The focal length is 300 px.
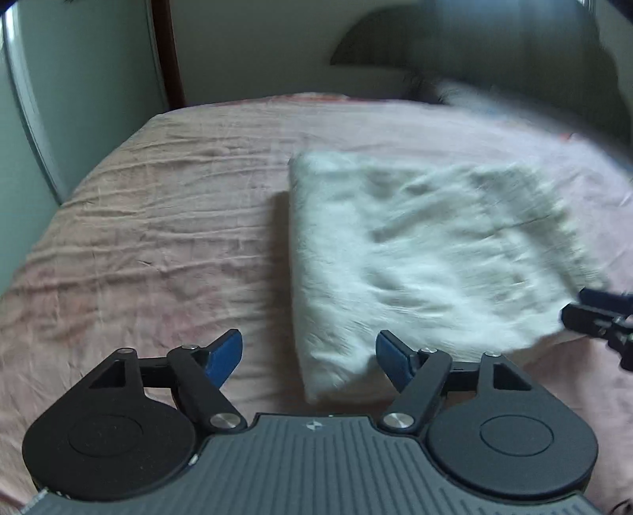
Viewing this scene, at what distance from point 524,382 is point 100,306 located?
28.2cm

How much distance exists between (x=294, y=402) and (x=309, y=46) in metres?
1.327

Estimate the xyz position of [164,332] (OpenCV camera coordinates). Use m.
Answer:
(-0.111, 0.046, 0.196)

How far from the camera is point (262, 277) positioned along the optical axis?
0.233 metres

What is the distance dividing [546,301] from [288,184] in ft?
0.944

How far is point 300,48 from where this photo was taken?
3.291 feet

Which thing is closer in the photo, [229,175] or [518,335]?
[518,335]

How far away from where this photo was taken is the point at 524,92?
994mm

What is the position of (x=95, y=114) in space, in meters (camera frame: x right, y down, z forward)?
(-0.701, -0.496, 0.649)

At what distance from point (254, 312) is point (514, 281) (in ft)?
0.687

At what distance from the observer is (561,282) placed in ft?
0.633

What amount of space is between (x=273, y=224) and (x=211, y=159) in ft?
0.557

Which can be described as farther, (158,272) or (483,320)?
(158,272)

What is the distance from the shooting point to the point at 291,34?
0.956 m

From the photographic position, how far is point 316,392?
149 millimetres

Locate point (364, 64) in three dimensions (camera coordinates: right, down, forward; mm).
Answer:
(218, -890, 1045)

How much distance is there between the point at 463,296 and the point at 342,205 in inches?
4.87

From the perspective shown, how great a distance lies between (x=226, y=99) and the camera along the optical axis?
1.176 m

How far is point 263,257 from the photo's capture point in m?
0.246

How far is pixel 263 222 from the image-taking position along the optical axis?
27.7 centimetres

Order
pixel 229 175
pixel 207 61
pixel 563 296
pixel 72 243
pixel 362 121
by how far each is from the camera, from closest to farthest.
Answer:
pixel 563 296, pixel 72 243, pixel 229 175, pixel 362 121, pixel 207 61

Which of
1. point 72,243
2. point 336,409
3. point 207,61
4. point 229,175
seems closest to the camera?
point 336,409

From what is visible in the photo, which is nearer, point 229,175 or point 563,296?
point 563,296
